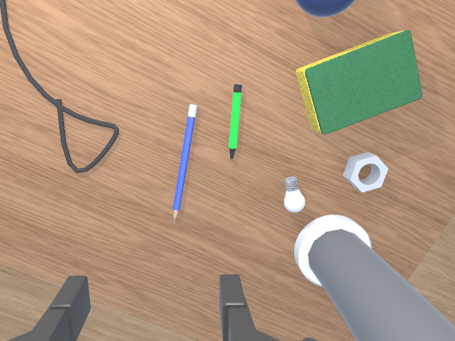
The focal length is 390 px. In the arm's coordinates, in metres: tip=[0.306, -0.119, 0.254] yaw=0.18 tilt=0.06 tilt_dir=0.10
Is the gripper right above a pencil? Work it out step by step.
Pencil: pixel (184, 159)
Where the gripper would land: (165, 146)
Offset right in the picture ≈ 0.021 m
Offset up in the picture ≈ -0.014 m
Picture right, in the arm's axes = (cos(yaw), sin(yaw)) = (cos(0.18), sin(0.18)) = (0.984, 0.179)
Picture up, in the arm's axes = (-sin(yaw), cos(yaw)) = (-0.179, 0.984)
Move = offset right * picture right + offset up * picture up = 0.021 * (0.984, 0.179) + (-0.014) * (-0.179, 0.984) = (0.023, -0.010) m
New position = tip + move = (0.306, -0.119) + (0.023, -0.010) = (0.329, -0.129) m
Distance to move = sqrt(0.023^2 + (-0.010)^2) = 0.025 m
Lined up (within 0.02 m)? 0.025 >= 0.02, so no
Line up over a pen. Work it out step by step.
Pen: pixel (234, 120)
Where the gripper would land: (165, 146)
Offset right in the picture ≈ 0.077 m
Offset up in the picture ≈ 0.029 m
Picture right, in the arm's axes = (cos(yaw), sin(yaw)) = (cos(0.18), sin(0.18)) = (0.984, 0.179)
Picture up, in the arm's axes = (-sin(yaw), cos(yaw)) = (-0.179, 0.984)
Move = offset right * picture right + offset up * picture up = 0.077 * (0.984, 0.179) + 0.029 * (-0.179, 0.984) = (0.071, 0.042) m
New position = tip + move = (0.306, -0.119) + (0.071, 0.042) = (0.377, -0.077) m
Distance to move = sqrt(0.071^2 + 0.042^2) = 0.082 m
Already lined up (within 0.02 m)? 0.082 >= 0.02, so no
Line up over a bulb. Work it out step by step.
Bulb: pixel (293, 196)
Where the gripper would land: (165, 146)
Offset right in the picture ≈ 0.144 m
Offset up in the picture ≈ -0.058 m
Picture right, in the arm's axes = (cos(yaw), sin(yaw)) = (cos(0.18), sin(0.18)) = (0.984, 0.179)
Picture up, in the arm's axes = (-sin(yaw), cos(yaw)) = (-0.179, 0.984)
Move = offset right * picture right + offset up * picture up = 0.144 * (0.984, 0.179) + (-0.058) * (-0.179, 0.984) = (0.152, -0.031) m
New position = tip + move = (0.306, -0.119) + (0.152, -0.031) = (0.458, -0.150) m
Distance to move = sqrt(0.152^2 + (-0.031)^2) = 0.155 m
Already lined up (within 0.02 m)? 0.155 >= 0.02, so no
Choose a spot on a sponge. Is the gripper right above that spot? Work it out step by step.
Sponge: pixel (360, 82)
Where the gripper would land: (165, 146)
Offset right in the picture ≈ 0.200 m
Offset up in the picture ≈ 0.066 m
Picture right, in the arm's axes = (cos(yaw), sin(yaw)) = (cos(0.18), sin(0.18)) = (0.984, 0.179)
Picture up, in the arm's axes = (-sin(yaw), cos(yaw)) = (-0.179, 0.984)
Move = offset right * picture right + offset up * picture up = 0.200 * (0.984, 0.179) + 0.066 * (-0.179, 0.984) = (0.185, 0.101) m
New position = tip + move = (0.306, -0.119) + (0.185, 0.101) = (0.491, -0.018) m
Distance to move = sqrt(0.185^2 + 0.101^2) = 0.211 m
Lined up (within 0.02 m)? 0.211 >= 0.02, so no
